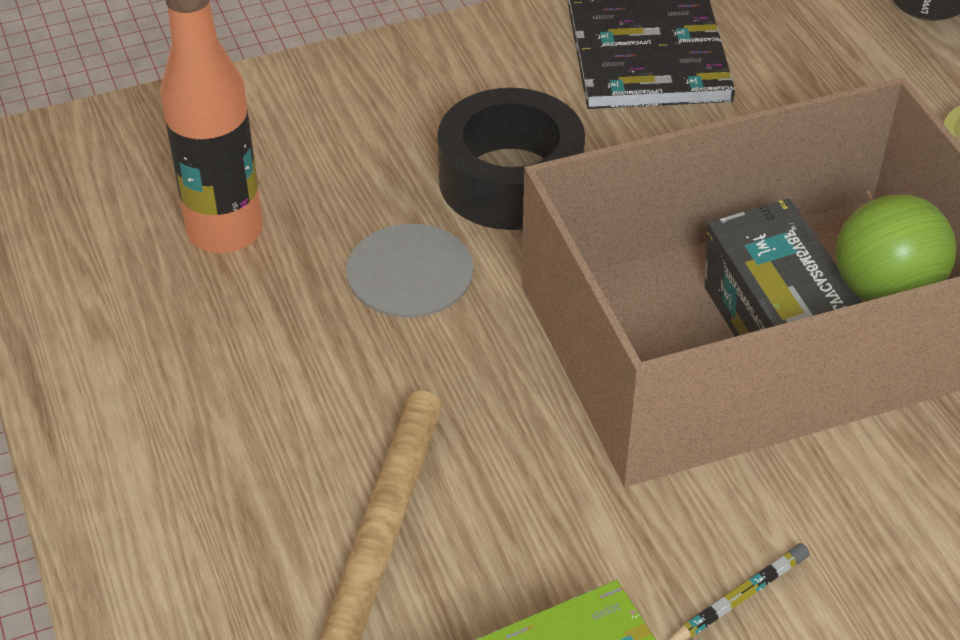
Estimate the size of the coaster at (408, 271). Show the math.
Actual size: about 9.5 cm
Endpoints: (347, 271), (472, 271)
Size in the image = 472 - 347 = 125 px
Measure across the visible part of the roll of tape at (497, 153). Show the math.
Actual size: about 12.2 cm
Endpoints: (453, 209), (545, 94)
Size in the image = sqrt((545 - 453)^2 + (209 - 94)^2) = 147 px
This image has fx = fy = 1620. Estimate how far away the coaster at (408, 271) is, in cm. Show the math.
Distance = focal length * actual size / size in the image = 1620 * 9.5 / 125 = 123.1 cm
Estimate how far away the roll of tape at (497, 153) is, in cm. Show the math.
Distance = focal length * actual size / size in the image = 1620 * 12.2 / 147 = 134.4 cm
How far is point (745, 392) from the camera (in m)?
1.058
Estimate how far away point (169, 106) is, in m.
1.147
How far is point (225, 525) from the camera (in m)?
1.069
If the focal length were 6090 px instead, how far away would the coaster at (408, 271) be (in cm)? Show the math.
Distance = focal length * actual size / size in the image = 6090 * 9.5 / 125 = 462.8 cm
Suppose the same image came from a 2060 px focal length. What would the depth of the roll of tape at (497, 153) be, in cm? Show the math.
Distance = focal length * actual size / size in the image = 2060 * 12.2 / 147 = 171.0 cm
